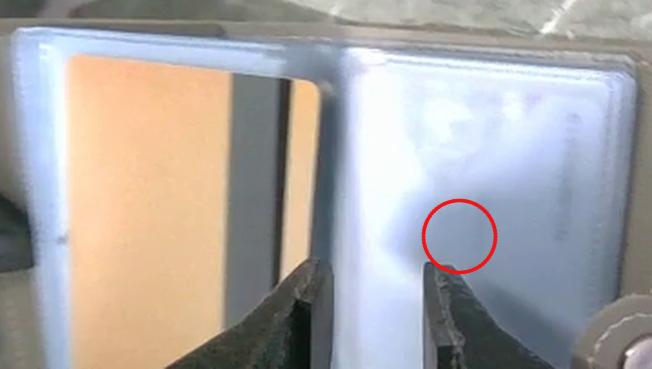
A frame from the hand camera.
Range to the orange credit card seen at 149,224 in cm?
I'd say 17.8 centimetres.
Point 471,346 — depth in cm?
Its depth is about 10.0 centimetres.
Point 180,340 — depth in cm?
It's roughly 18.6 centimetres from the lens.
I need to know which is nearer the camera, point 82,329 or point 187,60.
Going with point 187,60.
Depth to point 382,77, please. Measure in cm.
The depth is 16.0 centimetres.
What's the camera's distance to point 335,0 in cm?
It's about 17.3 centimetres away.
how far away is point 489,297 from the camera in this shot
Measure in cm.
16.1 centimetres, roughly.
